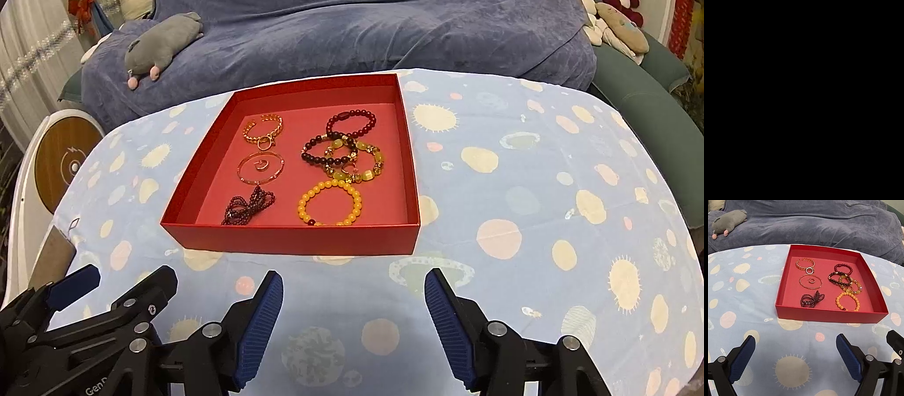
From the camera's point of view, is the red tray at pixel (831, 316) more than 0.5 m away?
no

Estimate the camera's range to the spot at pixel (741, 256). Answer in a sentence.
It's about 0.373 m away.

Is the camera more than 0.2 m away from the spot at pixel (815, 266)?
yes

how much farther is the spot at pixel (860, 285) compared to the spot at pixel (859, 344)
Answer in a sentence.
The spot at pixel (860, 285) is 0.096 m farther back.

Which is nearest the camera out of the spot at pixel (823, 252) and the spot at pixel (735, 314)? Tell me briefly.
Closer: the spot at pixel (735, 314)

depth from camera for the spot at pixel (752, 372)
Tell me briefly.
0.156 m from the camera.

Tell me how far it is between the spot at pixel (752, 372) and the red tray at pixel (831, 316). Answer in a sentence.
I'd say 0.185 m.

